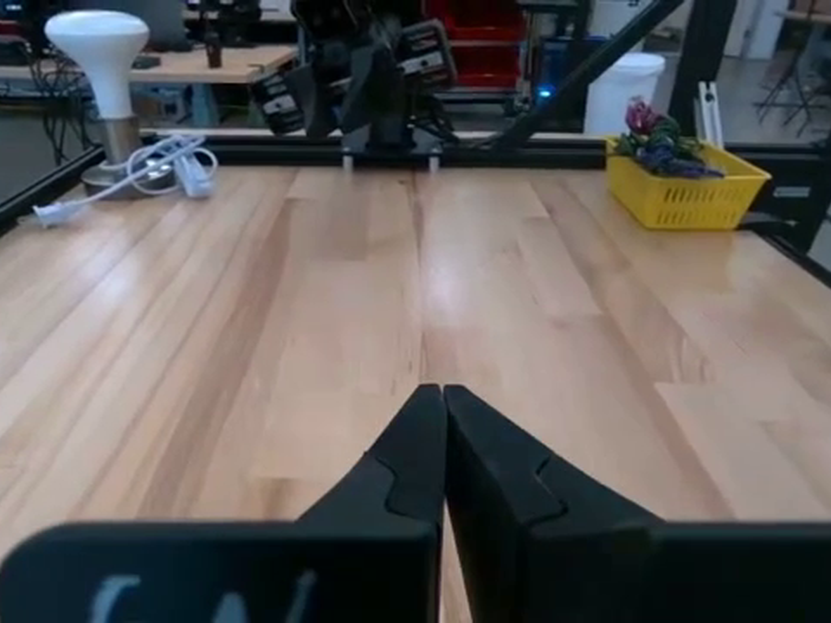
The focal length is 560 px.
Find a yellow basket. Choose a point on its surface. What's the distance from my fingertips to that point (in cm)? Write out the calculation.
Where the fingertips would meet: pixel (446, 414), depth: about 11.0 cm
Yellow basket: pixel (669, 201), depth: about 52.6 cm
Ahead = object depth - fingertip depth = 52.6 - 11.0 = 41.6 cm
Right of the fingertips: about 24.9 cm
Down from the fingertips: about -12.7 cm
Total distance = sqrt(ahead^2 + right^2 + down^2) = sqrt(41.6^2 + 24.9^2 + (-12.7)^2) = 50.1 cm
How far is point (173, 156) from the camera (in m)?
0.60
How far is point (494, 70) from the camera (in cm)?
405.6
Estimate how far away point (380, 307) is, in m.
0.42
